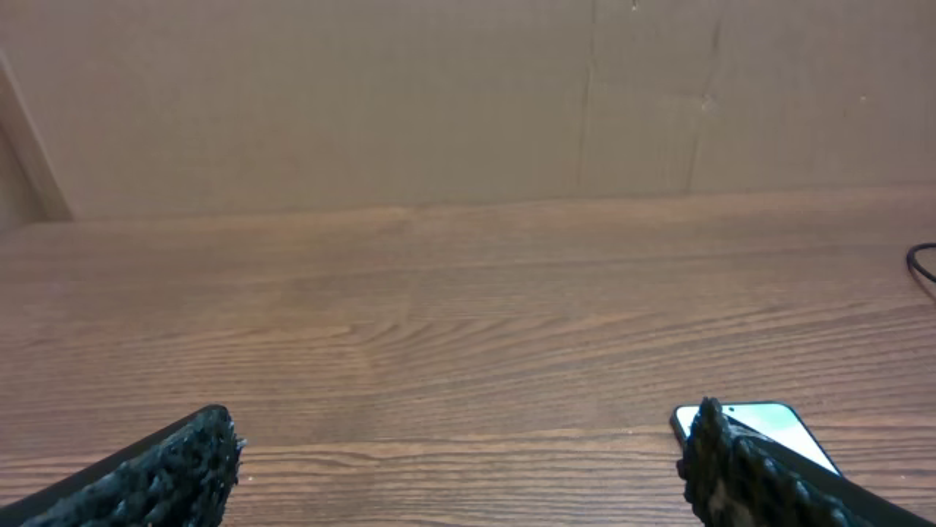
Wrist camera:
How far is the phone at x=771, y=417 laterally from where the fingertips are? 188 millimeters right
